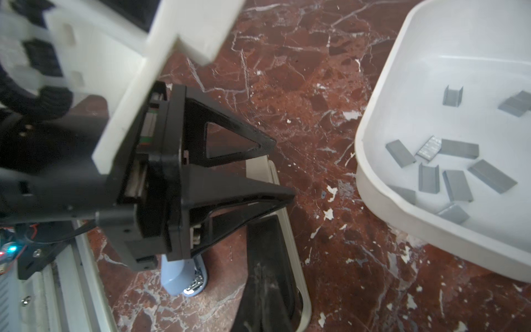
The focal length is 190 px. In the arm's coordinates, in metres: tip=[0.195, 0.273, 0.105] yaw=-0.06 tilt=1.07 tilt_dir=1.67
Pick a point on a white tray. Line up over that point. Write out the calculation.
White tray: pixel (373, 184)
Where the gripper would land: (284, 284)
Offset right in the image ≈ 0.074 m
Offset up in the image ≈ 0.050 m
Image right, in the arm's axes = (cos(yaw), sin(yaw)) = (cos(-0.06), sin(-0.06)) = (0.998, -0.060)
Image up, in the arm's axes = (-sin(yaw), cos(yaw)) = (0.060, 0.998)
Move = offset right · image right + offset up · image up = 0.074 · (0.998, -0.060) + 0.050 · (0.060, 0.998) = (0.077, 0.045) m
Goal = tip + move = (0.195, 0.273) + (0.077, 0.045) = (0.272, 0.318) m
Length of the move = √(0.077² + 0.045²) = 0.089 m
Lined up before moving (within 0.02 m)? 0.089 ≥ 0.02, so no
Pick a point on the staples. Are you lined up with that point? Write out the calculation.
Staples: pixel (458, 186)
Where the gripper would land: (284, 284)
Offset right in the image ≈ 0.158 m
Offset up in the image ≈ 0.065 m
Image right, in the arm's axes = (cos(yaw), sin(yaw)) = (cos(-0.06), sin(-0.06)) = (0.998, -0.060)
Image up, in the arm's axes = (-sin(yaw), cos(yaw)) = (0.060, 0.998)
Move = offset right · image right + offset up · image up = 0.158 · (0.998, -0.060) + 0.065 · (0.060, 0.998) = (0.162, 0.055) m
Goal = tip + move = (0.195, 0.273) + (0.162, 0.055) = (0.357, 0.328) m
Length of the move = √(0.162² + 0.055²) = 0.171 m
Lined up (within 0.02 m)? 0.171 ≥ 0.02, so no
